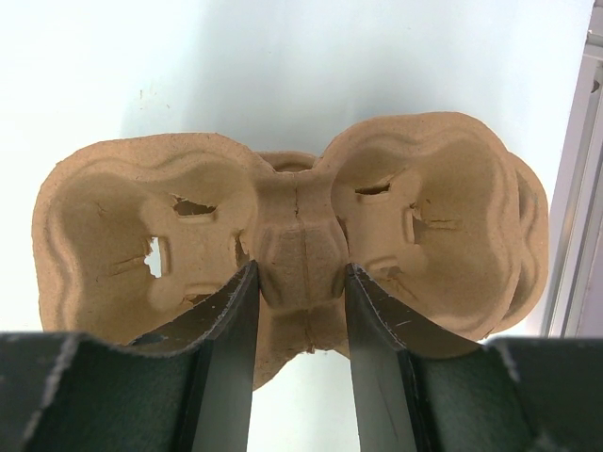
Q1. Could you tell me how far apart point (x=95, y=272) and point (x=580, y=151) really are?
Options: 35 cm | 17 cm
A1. 35 cm

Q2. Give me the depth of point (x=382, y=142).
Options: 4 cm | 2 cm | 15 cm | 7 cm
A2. 15 cm

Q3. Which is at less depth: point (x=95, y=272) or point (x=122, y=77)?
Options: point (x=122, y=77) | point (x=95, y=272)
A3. point (x=95, y=272)

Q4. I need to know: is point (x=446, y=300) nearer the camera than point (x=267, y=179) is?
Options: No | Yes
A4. No

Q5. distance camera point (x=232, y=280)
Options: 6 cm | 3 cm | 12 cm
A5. 12 cm

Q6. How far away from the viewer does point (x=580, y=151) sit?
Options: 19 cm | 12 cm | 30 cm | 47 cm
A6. 30 cm

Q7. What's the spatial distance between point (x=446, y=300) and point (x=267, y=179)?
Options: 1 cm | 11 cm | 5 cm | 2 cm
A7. 11 cm

